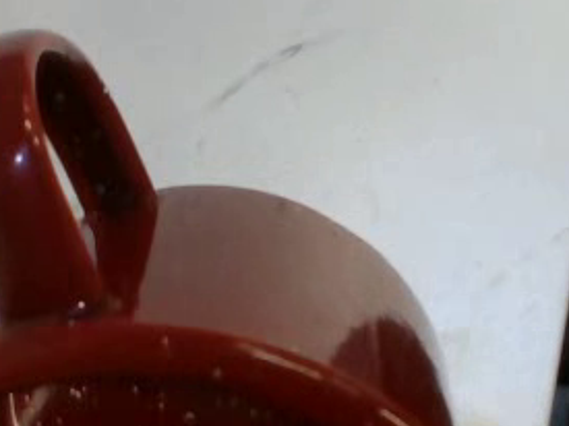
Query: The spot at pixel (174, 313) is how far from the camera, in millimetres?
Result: 126 mm
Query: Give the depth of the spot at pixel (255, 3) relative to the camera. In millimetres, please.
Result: 346 mm
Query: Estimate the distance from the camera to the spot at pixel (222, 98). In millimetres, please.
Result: 344 mm
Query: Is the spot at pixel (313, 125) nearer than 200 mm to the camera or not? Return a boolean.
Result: False
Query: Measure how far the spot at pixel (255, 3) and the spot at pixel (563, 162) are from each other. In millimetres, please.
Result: 94 mm
